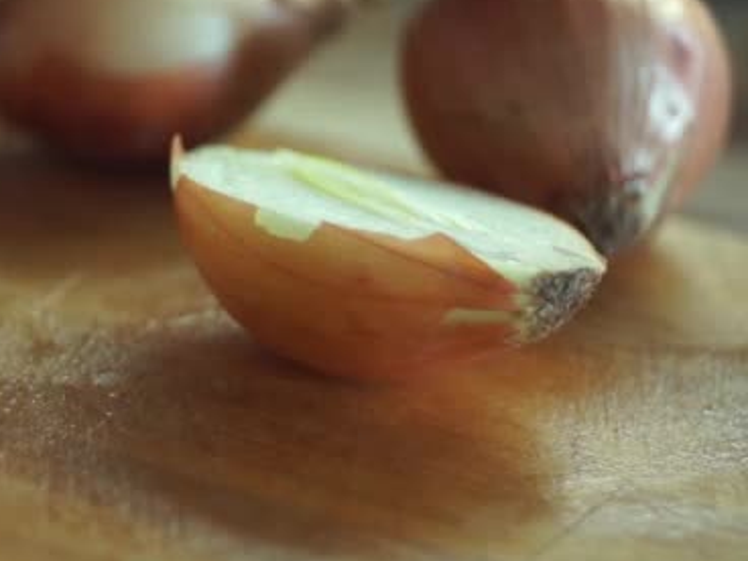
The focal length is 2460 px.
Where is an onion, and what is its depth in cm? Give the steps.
Pixel: (372, 261)
Edge pixels: (177, 220), (584, 301)
Size in pixels = sqrt((584 - 177)**2 + (301 - 220)**2) = 415 px
Real size ~ 6.3 cm
Distance = focal length * real size / size in pixels = 2460 * 6.3 / 415 = 37.3 cm
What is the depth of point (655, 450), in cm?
37.0
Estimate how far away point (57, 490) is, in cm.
35.0
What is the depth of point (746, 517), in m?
0.35
